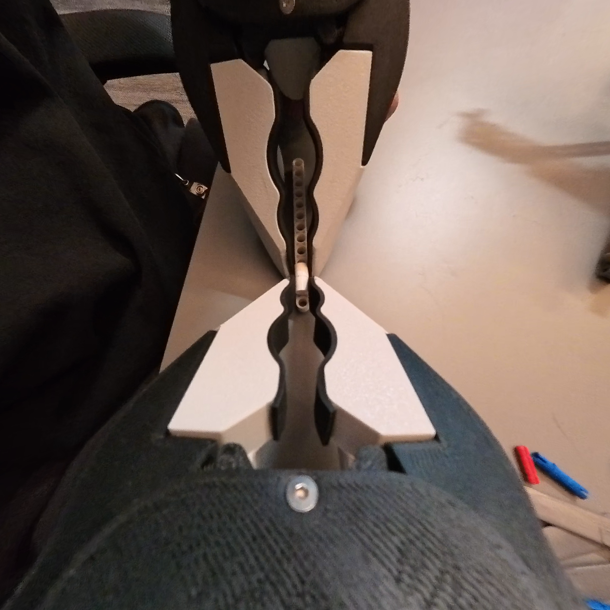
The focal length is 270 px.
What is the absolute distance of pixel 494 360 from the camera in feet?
0.479

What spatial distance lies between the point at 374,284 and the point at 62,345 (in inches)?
7.55

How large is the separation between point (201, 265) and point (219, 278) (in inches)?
0.58

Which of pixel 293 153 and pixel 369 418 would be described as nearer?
pixel 369 418

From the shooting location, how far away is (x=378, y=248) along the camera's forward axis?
0.168m

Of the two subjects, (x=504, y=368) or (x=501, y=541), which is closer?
(x=501, y=541)

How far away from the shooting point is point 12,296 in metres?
0.142

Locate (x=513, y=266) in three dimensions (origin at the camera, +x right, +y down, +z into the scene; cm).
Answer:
(12.2, -2.3, 16.1)

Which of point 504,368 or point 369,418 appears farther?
point 504,368

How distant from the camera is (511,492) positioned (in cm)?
5.4

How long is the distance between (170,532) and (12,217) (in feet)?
0.625

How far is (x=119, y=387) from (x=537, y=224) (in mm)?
301

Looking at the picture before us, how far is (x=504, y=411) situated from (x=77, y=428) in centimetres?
26.5

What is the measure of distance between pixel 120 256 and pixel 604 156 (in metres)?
0.328

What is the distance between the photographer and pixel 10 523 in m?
0.189

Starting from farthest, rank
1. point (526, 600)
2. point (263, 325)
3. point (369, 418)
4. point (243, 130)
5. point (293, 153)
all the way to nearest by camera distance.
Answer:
point (293, 153) → point (243, 130) → point (263, 325) → point (369, 418) → point (526, 600)

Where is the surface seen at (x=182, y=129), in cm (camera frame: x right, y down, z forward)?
(-14.5, -20.9, 32.4)

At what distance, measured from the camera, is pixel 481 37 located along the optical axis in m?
0.219

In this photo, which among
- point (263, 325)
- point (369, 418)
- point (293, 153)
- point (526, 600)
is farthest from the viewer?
point (293, 153)

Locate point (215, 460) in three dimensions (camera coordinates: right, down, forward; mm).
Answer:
(-20, 34, 61)

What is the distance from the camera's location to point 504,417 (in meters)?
0.138

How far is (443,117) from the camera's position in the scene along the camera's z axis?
197mm

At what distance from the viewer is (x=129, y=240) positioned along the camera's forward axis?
188 mm
